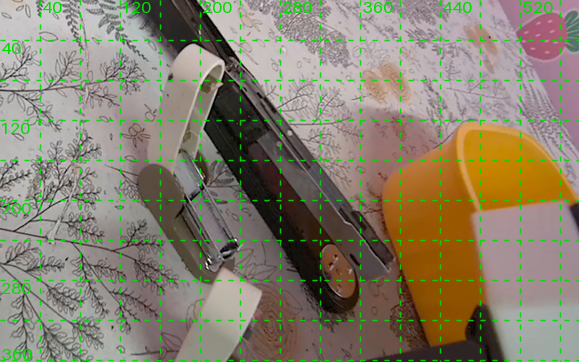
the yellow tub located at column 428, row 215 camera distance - 14.7 in
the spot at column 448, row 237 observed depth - 14.2 in
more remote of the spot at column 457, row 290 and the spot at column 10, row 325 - the spot at column 457, row 290
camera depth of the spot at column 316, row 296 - 12.6 in
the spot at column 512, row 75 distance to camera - 29.4 in
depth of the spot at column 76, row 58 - 9.7 in
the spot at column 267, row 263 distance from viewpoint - 11.9 in
